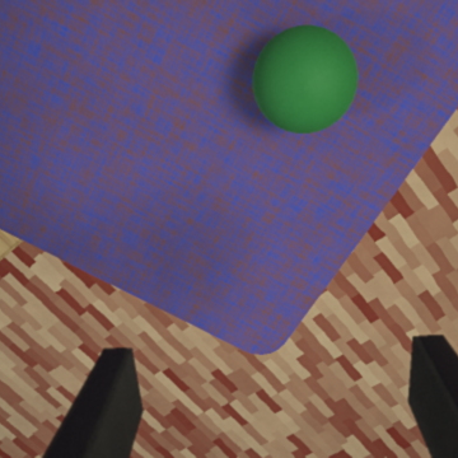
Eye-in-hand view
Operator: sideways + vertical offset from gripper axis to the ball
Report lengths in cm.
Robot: 1.3 centimetres right, 6.4 centimetres up
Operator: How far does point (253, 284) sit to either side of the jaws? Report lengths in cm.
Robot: 0.4 centimetres left
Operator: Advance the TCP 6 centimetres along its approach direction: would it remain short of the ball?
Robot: yes
